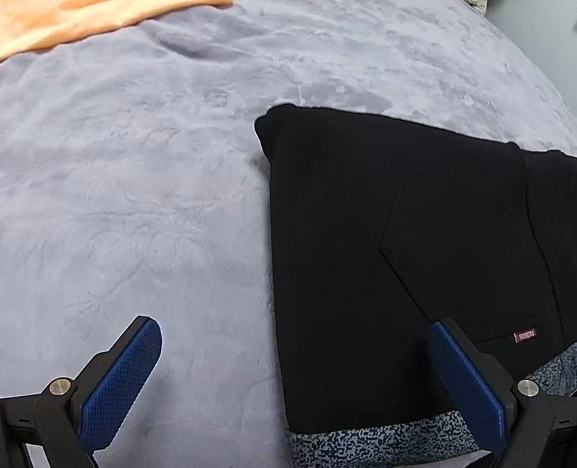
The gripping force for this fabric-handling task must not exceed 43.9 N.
Q1. From where the camera is, is the spot at 54,320 the more distant one compared to the spot at 404,414? Yes or no?
A1. Yes.

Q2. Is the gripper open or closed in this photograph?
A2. It is open.

Q3. Which of these two is further from the camera: the small red label at pixel 525,335, the lilac plush bed cover at pixel 109,183? Use a full sentence.
A3. Checking the small red label at pixel 525,335 against the lilac plush bed cover at pixel 109,183, the farther from the camera turns out to be the lilac plush bed cover.

Q4. What's the as-the-crow-flies distance from the small red label at pixel 525,335 to the lilac plush bed cover at pixel 109,183? Use a full sentence.
A4. As the crow flies, the small red label at pixel 525,335 to the lilac plush bed cover at pixel 109,183 is 27.0 centimeters.

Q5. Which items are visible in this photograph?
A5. A black fabric item with a speckled grey band, a piece of orange fabric, a pale grey soft surface and two gripper fingers with blue pads are visible.

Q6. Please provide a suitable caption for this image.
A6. A robotic gripper is positioned over a piece of black fabric laid on a soft, pale surface.

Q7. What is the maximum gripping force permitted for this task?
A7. The maximum permitted gripping force is 43.9 N.

